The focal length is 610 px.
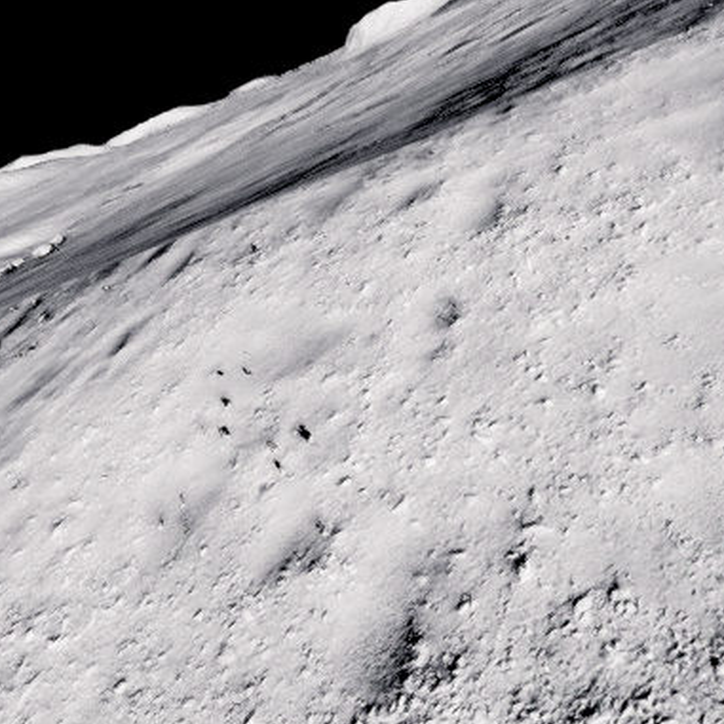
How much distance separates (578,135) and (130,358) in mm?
5558

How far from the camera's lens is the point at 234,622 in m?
4.06

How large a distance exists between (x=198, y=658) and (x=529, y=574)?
217cm

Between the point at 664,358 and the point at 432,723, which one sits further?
the point at 664,358

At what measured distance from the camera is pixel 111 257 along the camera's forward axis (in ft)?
36.2

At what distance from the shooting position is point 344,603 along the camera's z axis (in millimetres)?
3804

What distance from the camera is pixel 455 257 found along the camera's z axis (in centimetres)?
583

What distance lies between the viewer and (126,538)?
5043 millimetres

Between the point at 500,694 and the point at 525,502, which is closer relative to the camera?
the point at 500,694

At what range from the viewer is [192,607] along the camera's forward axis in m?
4.29

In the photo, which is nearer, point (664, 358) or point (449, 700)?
point (449, 700)

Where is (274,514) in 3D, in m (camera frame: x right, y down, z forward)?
(-0.65, 1.12, 4.59)

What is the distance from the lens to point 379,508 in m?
4.21

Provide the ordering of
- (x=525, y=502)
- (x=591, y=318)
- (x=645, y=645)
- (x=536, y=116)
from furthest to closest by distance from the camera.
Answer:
1. (x=536, y=116)
2. (x=591, y=318)
3. (x=525, y=502)
4. (x=645, y=645)

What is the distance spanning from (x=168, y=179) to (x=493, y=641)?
21.8 metres

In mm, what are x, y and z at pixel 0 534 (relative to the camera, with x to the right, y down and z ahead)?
(-3382, 1605, 5752)

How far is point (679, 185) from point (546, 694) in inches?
171

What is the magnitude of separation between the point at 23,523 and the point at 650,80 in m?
8.26

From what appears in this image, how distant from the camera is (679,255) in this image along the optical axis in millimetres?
4684

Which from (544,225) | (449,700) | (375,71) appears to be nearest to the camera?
(449,700)

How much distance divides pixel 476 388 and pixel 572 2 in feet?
53.5

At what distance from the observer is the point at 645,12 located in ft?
35.3

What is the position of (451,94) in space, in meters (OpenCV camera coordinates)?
(1.81, -5.45, 12.08)
